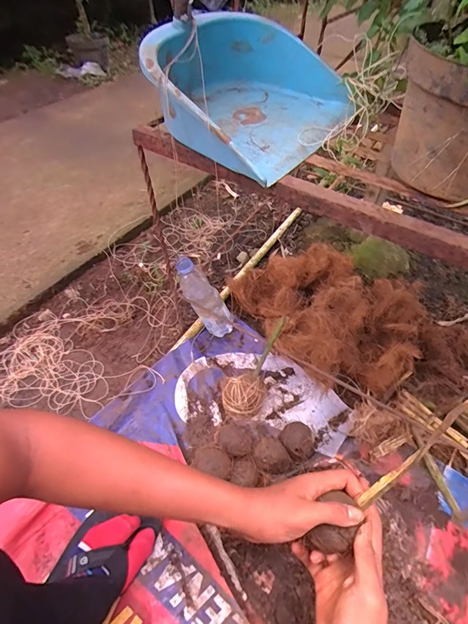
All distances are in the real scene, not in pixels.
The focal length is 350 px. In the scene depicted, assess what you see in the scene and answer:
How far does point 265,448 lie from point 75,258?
2.350 feet

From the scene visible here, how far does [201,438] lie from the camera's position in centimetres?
68.7

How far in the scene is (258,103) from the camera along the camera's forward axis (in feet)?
1.68

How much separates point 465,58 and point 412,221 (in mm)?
136

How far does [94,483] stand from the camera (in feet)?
1.14

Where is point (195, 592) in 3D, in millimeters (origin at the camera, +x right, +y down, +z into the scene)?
(-61, 443, 547)

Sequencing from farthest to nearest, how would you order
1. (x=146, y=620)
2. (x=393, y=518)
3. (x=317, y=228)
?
(x=317, y=228), (x=393, y=518), (x=146, y=620)

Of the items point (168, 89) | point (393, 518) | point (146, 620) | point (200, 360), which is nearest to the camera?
point (168, 89)

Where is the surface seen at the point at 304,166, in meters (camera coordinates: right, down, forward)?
(0.085, -0.176, 0.419)

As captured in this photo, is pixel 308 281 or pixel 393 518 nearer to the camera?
pixel 393 518

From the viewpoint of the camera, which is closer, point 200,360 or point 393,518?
point 393,518

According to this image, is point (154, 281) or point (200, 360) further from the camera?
point (154, 281)

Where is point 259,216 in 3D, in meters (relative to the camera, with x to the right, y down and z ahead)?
(0.082, -0.308, 1.111)

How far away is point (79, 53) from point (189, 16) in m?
1.68

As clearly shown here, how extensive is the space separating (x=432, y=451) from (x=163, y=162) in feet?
4.12

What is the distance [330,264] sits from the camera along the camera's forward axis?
2.863 feet

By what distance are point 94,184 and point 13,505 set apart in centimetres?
103.2

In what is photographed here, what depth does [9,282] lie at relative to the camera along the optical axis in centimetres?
90.6

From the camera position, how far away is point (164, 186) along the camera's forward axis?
1165 mm

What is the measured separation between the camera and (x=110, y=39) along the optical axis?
1877 mm

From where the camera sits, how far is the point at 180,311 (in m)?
0.89

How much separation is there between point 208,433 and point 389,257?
66.4 cm

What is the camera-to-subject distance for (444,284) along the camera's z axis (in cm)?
93.6
